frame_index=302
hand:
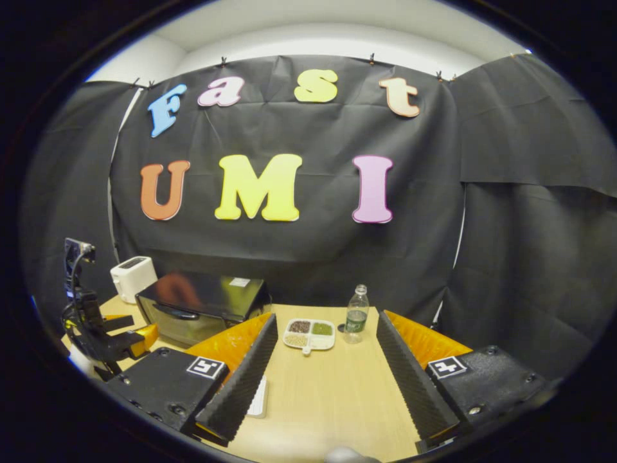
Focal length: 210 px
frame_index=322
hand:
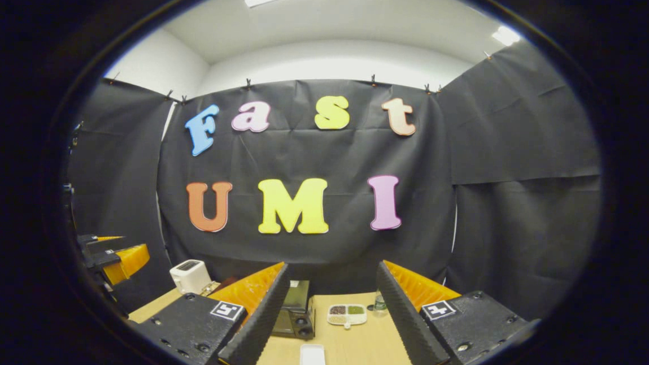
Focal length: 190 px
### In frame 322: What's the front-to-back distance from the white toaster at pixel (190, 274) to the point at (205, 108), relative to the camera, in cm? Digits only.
34.2

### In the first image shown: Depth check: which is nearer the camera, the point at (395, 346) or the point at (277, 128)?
point at (395, 346)

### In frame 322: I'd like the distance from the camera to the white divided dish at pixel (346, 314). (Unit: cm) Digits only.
53.0

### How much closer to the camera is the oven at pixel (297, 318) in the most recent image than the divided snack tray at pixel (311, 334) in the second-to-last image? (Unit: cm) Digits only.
19.4

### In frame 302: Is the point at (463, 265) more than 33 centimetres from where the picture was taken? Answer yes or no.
yes

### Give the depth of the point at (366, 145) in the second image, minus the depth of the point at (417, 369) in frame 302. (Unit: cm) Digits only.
82.0

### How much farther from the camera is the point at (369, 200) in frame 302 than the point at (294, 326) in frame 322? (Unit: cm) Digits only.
38.6

